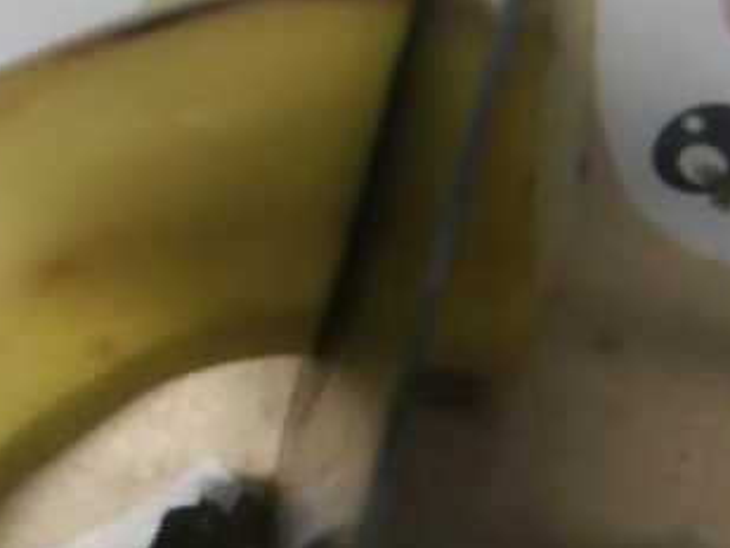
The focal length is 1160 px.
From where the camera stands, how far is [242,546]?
0.368 feet

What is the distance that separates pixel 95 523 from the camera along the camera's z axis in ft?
0.381

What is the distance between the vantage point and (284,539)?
0.108 m

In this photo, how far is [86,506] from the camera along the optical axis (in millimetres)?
116
